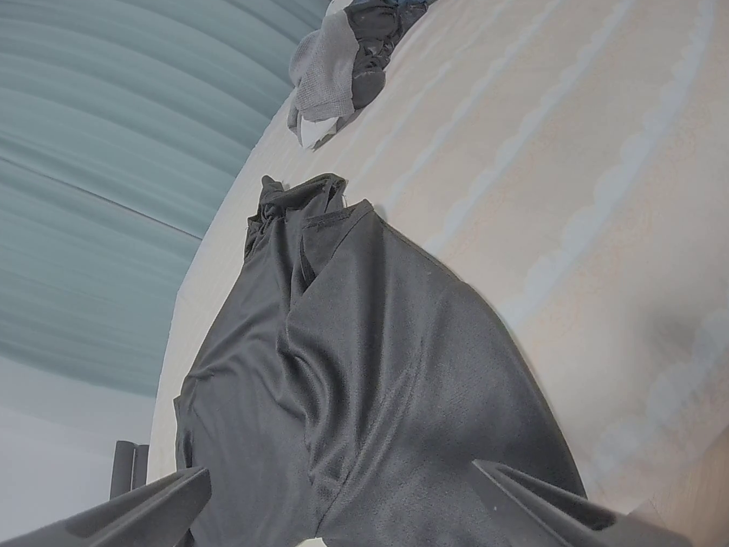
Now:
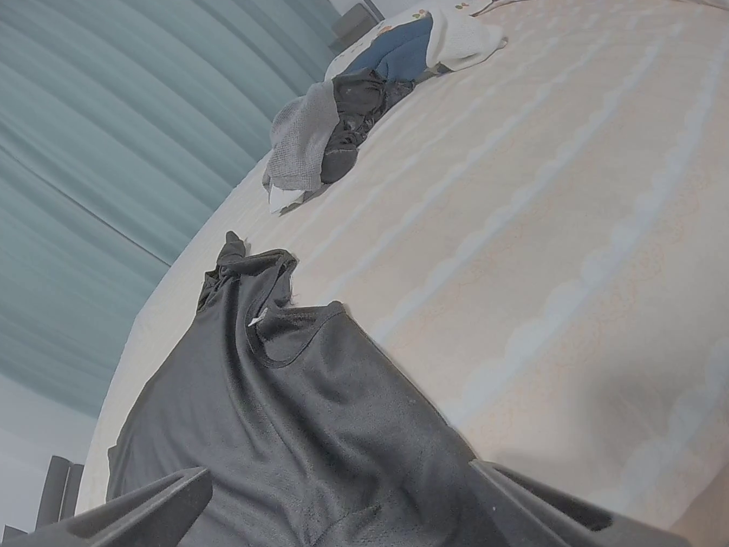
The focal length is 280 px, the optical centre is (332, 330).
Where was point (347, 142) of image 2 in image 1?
[372, 65]
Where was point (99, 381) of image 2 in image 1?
[151, 362]
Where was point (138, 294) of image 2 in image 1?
[175, 272]
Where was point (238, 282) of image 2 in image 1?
[283, 219]
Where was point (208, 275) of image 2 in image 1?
[251, 220]
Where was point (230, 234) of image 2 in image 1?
[266, 178]
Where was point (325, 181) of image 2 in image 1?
[356, 106]
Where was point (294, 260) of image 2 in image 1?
[343, 180]
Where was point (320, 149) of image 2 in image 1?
[347, 74]
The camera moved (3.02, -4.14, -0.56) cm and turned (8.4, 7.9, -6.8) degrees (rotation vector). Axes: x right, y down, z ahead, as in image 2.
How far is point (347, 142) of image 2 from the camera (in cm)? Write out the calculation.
In image 1: (372, 65)
Lens distortion: too large to triangulate
Depth by eye: about 37.8 cm
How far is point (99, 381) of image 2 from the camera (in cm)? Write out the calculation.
In image 1: (151, 362)
Lens distortion: too large to triangulate
Depth by eye: about 179.7 cm
